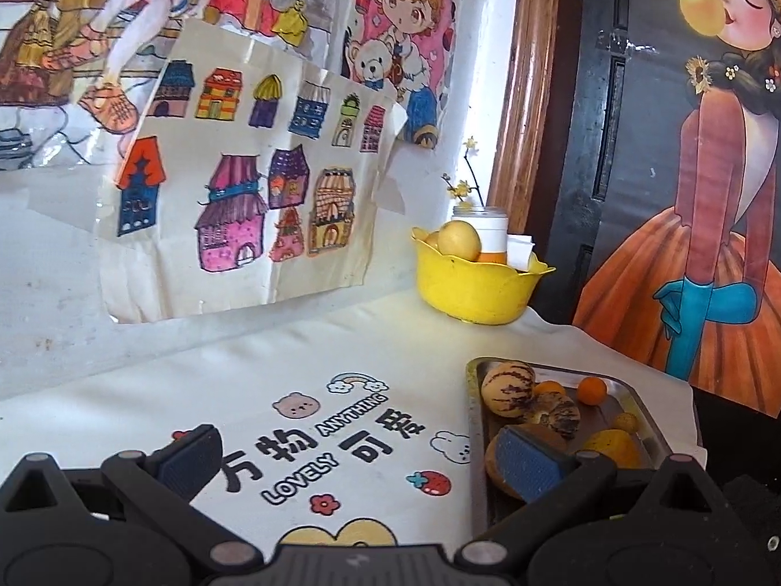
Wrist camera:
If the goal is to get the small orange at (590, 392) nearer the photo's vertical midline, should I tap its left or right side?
Right
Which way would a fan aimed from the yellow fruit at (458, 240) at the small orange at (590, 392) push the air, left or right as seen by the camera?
Right
